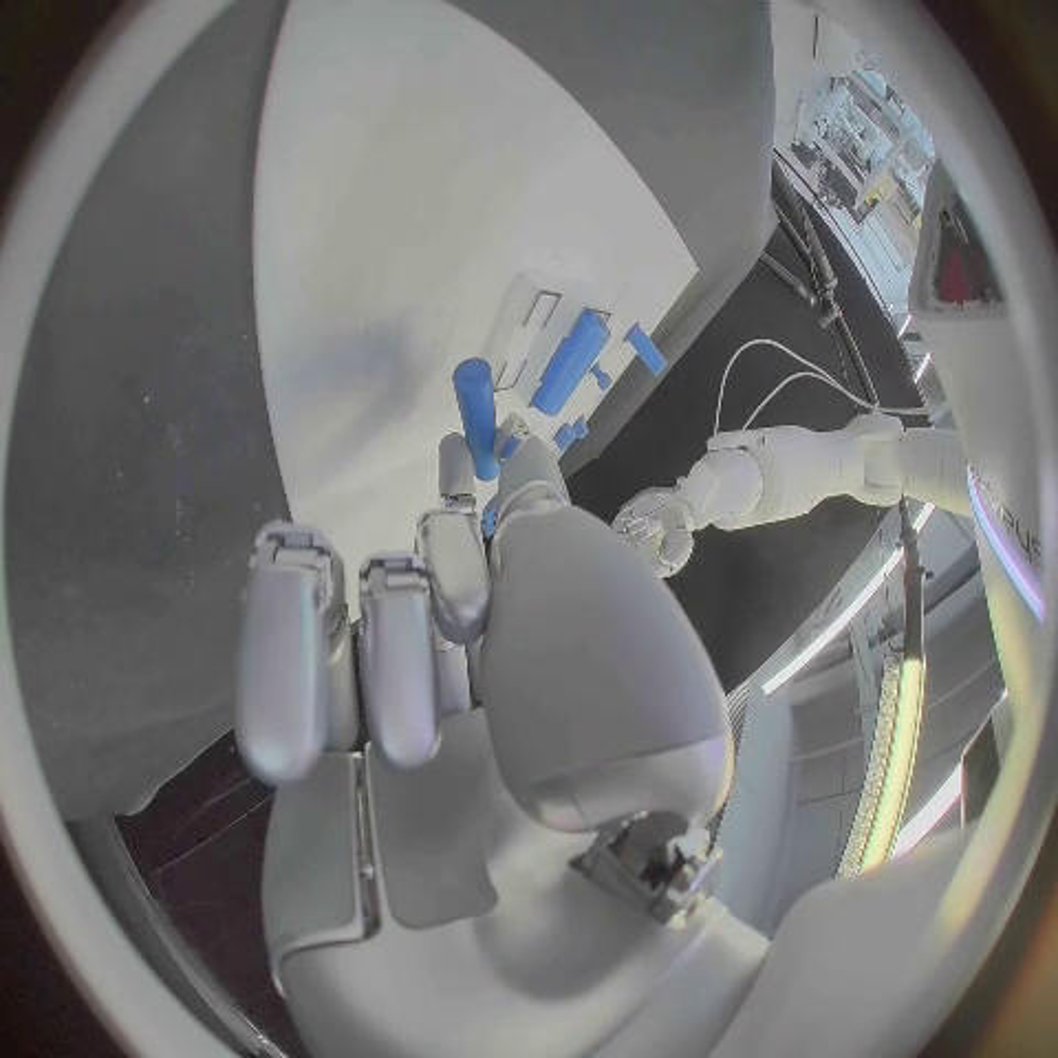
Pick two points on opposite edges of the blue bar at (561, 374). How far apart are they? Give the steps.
Real span ≈ 6.2 cm
Edge pixels: (538, 409), (601, 318)
Span in pixels = √((601 - 538)² + (409 - 318)²) = 111 px
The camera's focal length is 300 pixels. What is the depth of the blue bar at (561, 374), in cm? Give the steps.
Distance from the camera = focal length · real span / span in pixels = 300 · 6.2 / 111 = 16.8 cm
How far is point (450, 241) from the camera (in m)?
0.088
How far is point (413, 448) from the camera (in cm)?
17.1
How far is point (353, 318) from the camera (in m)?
0.084
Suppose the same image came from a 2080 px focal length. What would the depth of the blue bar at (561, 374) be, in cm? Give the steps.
Distance from the camera = focal length · real span / span in pixels = 2080 · 6.2 / 111 = 116.2 cm
